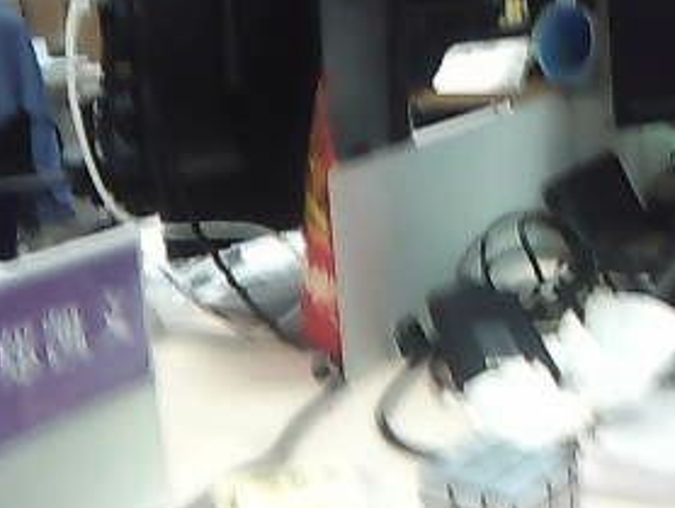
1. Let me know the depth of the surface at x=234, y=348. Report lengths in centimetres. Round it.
94 centimetres
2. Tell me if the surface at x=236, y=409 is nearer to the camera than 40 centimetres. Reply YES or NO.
NO
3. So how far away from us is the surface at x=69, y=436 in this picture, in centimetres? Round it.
59 centimetres
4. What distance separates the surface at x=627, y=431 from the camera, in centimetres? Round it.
70 centimetres
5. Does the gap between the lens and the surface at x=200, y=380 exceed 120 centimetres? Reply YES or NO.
NO
